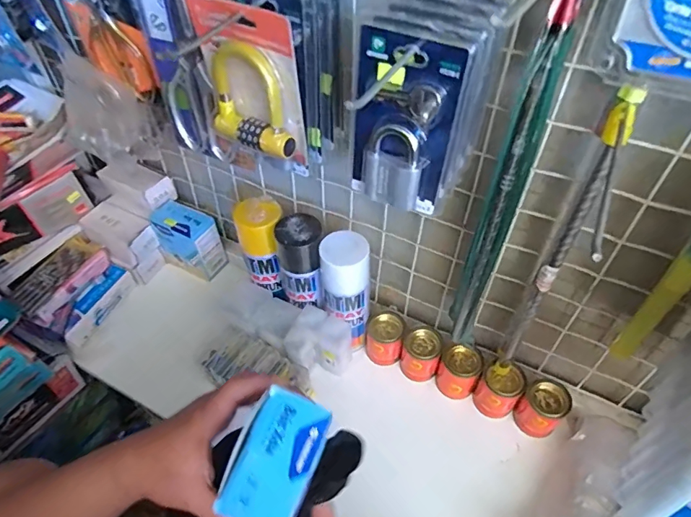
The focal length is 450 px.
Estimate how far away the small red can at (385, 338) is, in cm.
66.0
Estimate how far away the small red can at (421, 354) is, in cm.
64.2
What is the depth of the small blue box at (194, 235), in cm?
76.5
